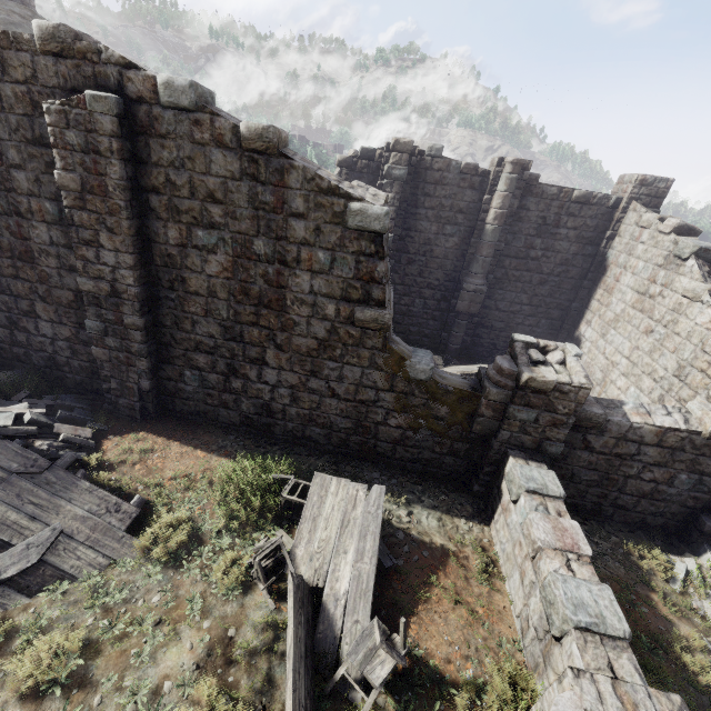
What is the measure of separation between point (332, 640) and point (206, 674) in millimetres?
1686

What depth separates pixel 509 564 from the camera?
652 centimetres

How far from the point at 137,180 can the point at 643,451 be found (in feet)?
38.4

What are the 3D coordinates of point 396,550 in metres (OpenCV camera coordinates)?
(0.77, 3.73, 6.79)

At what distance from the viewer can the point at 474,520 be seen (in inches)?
306

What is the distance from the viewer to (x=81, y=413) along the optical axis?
845cm

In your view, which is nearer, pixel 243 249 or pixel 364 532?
pixel 364 532

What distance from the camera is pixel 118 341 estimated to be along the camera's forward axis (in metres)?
7.99

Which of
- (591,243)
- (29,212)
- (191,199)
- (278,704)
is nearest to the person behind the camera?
(278,704)

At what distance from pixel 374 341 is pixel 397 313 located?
31.9 feet

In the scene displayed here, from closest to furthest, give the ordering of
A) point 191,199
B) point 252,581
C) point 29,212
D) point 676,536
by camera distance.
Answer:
point 252,581 → point 191,199 → point 29,212 → point 676,536

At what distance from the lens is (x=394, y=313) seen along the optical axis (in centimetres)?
1697

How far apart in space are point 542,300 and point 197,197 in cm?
1436

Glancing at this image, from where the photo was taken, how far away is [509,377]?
733 centimetres

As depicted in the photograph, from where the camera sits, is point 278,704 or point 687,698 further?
point 687,698

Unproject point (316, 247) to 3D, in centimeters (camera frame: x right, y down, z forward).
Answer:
(-76, -208, 683)

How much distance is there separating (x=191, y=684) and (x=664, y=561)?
9.15 metres

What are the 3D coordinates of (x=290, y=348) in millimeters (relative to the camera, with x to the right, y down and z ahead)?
(-1440, -160, 7875)

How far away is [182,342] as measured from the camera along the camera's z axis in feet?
27.0

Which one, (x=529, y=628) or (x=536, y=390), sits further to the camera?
(x=536, y=390)

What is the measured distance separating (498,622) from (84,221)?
34.0 feet

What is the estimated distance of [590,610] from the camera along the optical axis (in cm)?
470

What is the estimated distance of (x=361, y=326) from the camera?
731 centimetres
